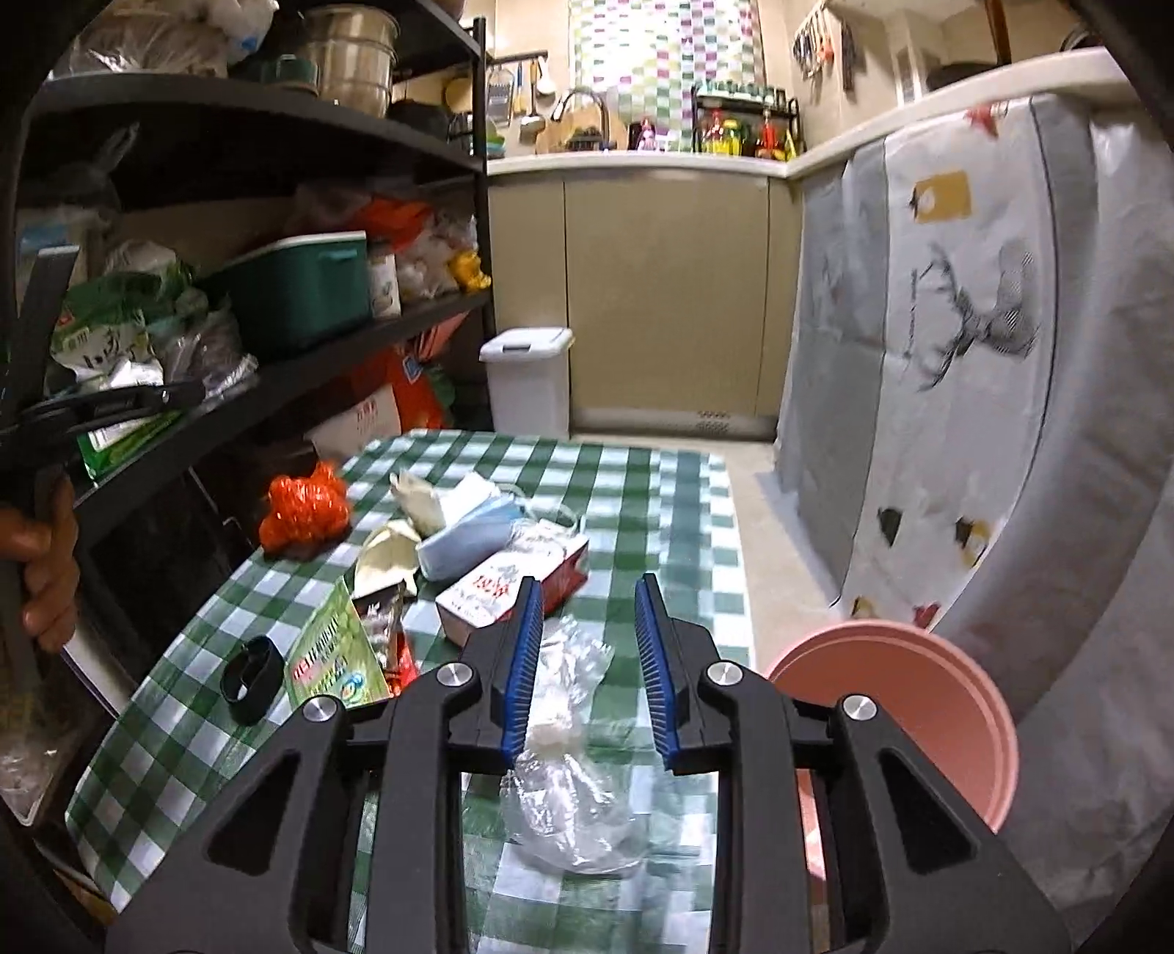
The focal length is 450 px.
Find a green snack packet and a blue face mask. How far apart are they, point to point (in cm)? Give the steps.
Green snack packet: at (332, 657), depth ≈ 24.1 cm
Blue face mask: at (483, 531), depth ≈ 33.2 cm
Gap across the image ≈ 11.5 cm
Depth gap = 33.2 − 24.1 = 9.1 cm
Distance = √(gap across the image² + depth gap²) = √(11.5² + 9.1²) = 14.7 cm
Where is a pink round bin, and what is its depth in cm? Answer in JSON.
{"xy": [927, 684], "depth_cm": 30.2}
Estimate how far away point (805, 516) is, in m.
0.909
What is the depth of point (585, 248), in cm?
110.1
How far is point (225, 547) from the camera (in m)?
0.478
